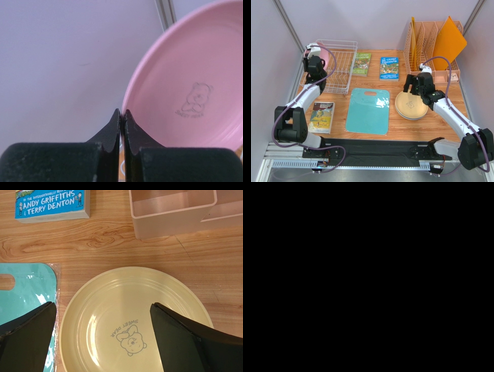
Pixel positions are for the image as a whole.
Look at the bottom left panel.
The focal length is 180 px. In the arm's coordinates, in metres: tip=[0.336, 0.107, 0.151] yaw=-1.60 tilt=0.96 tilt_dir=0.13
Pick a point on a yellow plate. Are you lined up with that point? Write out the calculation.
Yellow plate: at (114, 291)
Going straight down, the gripper lands at: (120, 302)
Error right in the image ≈ -0.008 m
Error up in the image ≈ 0.018 m
Image right, in the arm's axes = (cos(yaw), sin(yaw)) = (cos(-1.60), sin(-1.60)) = (-0.029, -1.000)
Image up, in the arm's axes = (-sin(yaw), cos(yaw)) = (1.000, -0.029)
Move = error right × image right + error up × image up = -0.008 × (-0.029, -1.000) + 0.018 × (1.000, -0.029) = (0.018, 0.007) m
New position = tip + move = (0.336, 0.107) + (0.018, 0.007) = (0.354, 0.114) m
Length of the move = √(0.018² + 0.007²) = 0.019 m
Lined up (within 0.02 m)? 0.019 < 0.02, so yes
